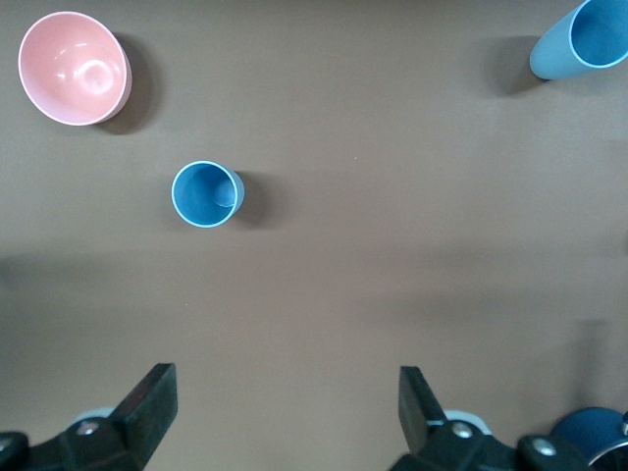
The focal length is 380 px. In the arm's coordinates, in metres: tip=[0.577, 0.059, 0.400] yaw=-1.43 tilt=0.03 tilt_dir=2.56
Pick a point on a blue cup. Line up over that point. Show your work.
Blue cup: pixel (208, 190)
Where the gripper would land: (311, 240)
Offset right in the picture ≈ -0.146 m
Offset up in the picture ≈ 0.074 m
Picture right, in the arm's axes = (cos(yaw), sin(yaw)) = (cos(-1.43), sin(-1.43)) = (0.140, -0.990)
Picture up, in the arm's axes = (-sin(yaw), cos(yaw)) = (0.990, 0.140)
Move = offset right × picture right + offset up × picture up = -0.146 × (0.140, -0.990) + 0.074 × (0.990, 0.140) = (0.053, 0.155) m
Goal = tip + move = (0.577, 0.059) + (0.053, 0.155) = (0.630, 0.214) m
Distance to move = √(0.053² + 0.155²) = 0.164 m
Lined up already (within 0.02 m)? 0.164 ≥ 0.02, so no
